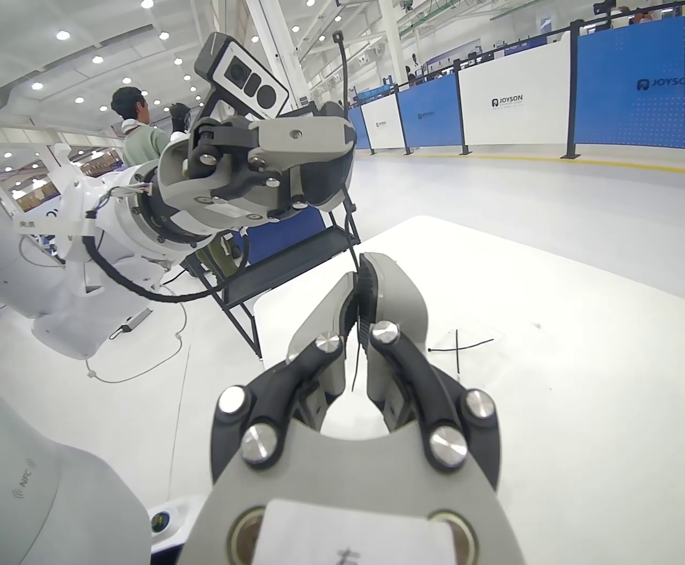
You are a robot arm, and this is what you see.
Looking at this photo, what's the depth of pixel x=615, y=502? Approx. 8.2 in.
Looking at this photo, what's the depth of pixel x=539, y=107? Approx. 94.6 in.
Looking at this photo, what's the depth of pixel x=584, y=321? Approx. 14.5 in.
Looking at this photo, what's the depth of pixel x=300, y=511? Approx. 1.8 in.
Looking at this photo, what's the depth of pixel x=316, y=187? Approx. 5.9 in.
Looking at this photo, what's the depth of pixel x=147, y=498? Approx. 41.7 in.
